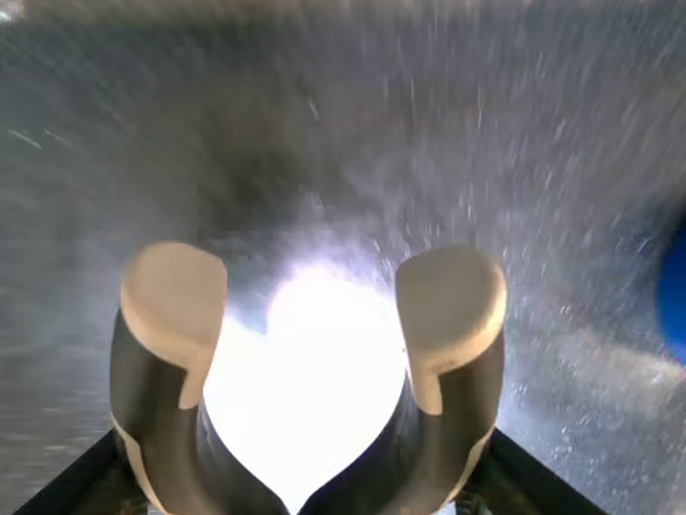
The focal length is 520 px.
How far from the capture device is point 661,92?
245 mm

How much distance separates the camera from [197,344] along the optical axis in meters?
0.064

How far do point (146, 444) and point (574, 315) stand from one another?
0.751 feet

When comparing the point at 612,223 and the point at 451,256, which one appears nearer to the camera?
the point at 451,256

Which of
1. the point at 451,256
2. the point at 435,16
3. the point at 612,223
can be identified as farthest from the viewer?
the point at 612,223

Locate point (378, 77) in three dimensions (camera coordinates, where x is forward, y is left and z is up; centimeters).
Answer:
(21.9, -1.4, 7.6)

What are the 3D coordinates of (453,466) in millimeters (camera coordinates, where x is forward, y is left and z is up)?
(78, -16, -31)

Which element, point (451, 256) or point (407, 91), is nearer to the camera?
point (451, 256)

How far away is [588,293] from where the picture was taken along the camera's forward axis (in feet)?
0.832

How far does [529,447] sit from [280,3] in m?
0.233

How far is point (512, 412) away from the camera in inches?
10.04

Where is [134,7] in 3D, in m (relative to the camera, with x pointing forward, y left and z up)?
(0.195, 0.082, 0.099)

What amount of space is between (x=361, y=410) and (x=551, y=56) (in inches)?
7.00

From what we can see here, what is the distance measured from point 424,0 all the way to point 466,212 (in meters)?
0.090

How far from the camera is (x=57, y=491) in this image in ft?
0.215

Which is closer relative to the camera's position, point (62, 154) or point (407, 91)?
point (62, 154)

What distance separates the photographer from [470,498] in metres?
0.096

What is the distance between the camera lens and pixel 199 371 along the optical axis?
66 mm

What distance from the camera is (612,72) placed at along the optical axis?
0.787 feet

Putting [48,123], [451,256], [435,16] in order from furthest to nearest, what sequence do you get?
[435,16], [48,123], [451,256]

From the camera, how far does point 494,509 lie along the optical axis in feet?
0.284

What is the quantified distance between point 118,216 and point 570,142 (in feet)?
0.657

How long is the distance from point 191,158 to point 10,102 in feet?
0.243
